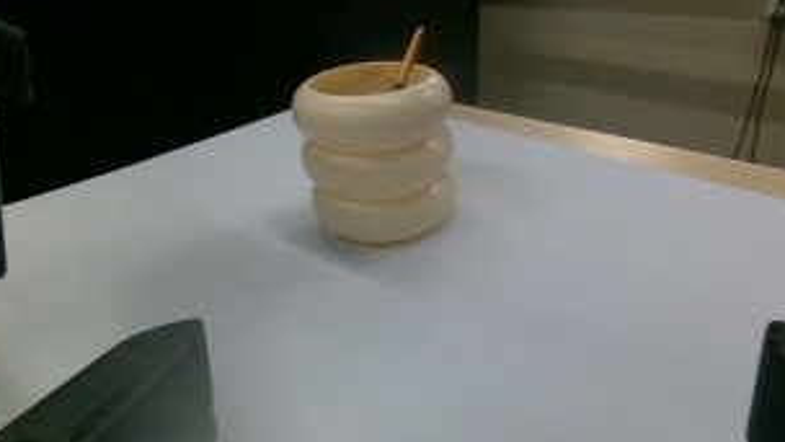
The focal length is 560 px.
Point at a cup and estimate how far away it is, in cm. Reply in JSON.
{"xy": [373, 127], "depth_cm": 32.7}
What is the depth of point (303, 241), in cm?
39.2
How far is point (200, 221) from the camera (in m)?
0.43
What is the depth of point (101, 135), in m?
0.81
